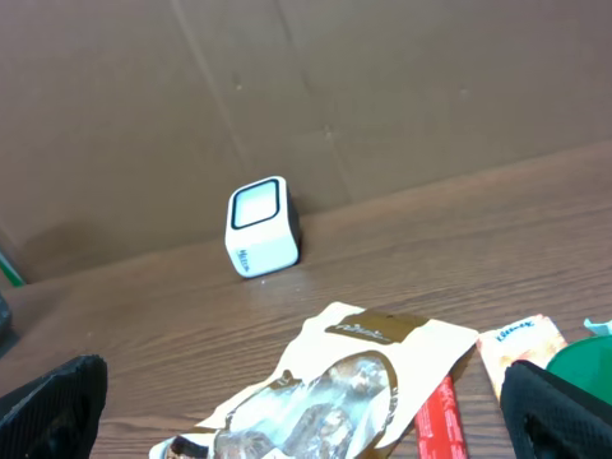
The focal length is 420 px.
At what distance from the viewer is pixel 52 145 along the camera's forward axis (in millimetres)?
750

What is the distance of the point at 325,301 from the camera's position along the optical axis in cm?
44.6

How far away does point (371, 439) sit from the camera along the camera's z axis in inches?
10.87

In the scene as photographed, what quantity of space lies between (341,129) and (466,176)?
189 mm

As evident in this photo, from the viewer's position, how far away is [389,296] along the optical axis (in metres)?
0.412

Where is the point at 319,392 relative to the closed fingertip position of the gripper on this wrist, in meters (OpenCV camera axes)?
(0.010, 0.089, 0.220)

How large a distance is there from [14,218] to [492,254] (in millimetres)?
927

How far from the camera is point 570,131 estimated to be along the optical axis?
53.0 cm

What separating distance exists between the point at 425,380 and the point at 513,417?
21.6 cm

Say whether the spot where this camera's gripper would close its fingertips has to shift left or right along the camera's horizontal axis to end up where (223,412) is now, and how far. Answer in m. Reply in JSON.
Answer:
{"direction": "left", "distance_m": 0.066}

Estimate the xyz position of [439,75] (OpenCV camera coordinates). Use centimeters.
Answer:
(17.3, -19.9, 53.3)

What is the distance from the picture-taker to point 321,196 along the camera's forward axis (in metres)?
0.661

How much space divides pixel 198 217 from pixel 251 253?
24.8 centimetres

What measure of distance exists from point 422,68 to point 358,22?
0.330 feet

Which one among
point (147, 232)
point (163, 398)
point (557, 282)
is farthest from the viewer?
point (147, 232)

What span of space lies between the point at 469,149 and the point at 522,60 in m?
0.125

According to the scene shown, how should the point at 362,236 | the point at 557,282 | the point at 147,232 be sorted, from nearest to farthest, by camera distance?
the point at 557,282
the point at 362,236
the point at 147,232

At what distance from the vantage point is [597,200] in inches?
16.51

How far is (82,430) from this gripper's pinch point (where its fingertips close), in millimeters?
48

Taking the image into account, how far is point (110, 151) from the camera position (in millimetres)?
721

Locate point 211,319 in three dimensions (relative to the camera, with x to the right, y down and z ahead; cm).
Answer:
(-11.5, 10.9, 50.1)

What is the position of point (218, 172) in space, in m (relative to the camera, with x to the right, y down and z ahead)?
(-0.144, -0.094, 0.685)

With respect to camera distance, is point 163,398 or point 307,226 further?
point 307,226

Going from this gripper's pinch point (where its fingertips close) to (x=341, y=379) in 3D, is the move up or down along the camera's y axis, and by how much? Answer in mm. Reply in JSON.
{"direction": "down", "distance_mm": 79}

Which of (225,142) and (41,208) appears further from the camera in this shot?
(41,208)

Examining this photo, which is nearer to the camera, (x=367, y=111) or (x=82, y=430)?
(x=82, y=430)

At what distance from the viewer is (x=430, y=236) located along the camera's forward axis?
48.2cm
